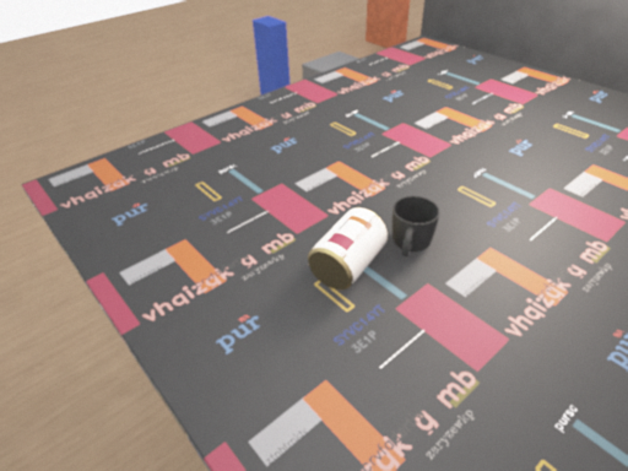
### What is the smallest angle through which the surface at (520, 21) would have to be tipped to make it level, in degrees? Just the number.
90

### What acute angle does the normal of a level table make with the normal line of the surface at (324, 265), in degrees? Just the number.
90

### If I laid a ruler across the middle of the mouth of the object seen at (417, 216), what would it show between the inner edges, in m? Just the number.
0.066

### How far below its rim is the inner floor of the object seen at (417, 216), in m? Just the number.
0.055

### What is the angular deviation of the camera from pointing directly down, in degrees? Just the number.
49

